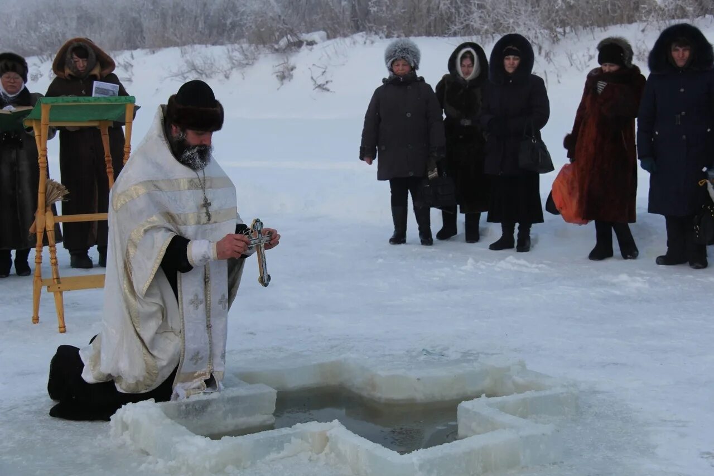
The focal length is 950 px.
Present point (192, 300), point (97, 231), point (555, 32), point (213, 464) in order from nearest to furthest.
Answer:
point (213, 464)
point (192, 300)
point (97, 231)
point (555, 32)

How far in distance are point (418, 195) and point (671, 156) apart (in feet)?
7.02

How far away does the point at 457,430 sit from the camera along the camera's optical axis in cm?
385

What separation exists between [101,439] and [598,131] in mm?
4831

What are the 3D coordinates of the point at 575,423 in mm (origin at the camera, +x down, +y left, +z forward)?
(753, -890, 3852)

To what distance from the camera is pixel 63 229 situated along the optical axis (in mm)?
7578

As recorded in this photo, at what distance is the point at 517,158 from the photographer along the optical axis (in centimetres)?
768

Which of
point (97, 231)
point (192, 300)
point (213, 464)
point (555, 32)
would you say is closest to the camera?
point (213, 464)

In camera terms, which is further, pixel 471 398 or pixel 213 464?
pixel 471 398

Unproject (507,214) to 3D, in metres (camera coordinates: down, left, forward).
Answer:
(-0.19, -1.25, 7.86)

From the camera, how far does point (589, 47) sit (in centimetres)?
1419

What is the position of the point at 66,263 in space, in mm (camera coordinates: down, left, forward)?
(205, 2377, 7738)

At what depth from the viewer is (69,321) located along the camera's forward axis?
5660 mm

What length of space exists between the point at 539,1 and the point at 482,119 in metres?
8.52

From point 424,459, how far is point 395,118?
515cm

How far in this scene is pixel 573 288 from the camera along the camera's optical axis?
6.38 meters

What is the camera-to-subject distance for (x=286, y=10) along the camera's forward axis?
19922mm

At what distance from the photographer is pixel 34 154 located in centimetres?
725

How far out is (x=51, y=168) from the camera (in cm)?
1328

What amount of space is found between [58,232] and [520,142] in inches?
145

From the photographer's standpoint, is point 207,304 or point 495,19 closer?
point 207,304

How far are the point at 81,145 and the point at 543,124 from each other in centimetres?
369

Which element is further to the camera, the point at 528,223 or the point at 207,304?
the point at 528,223
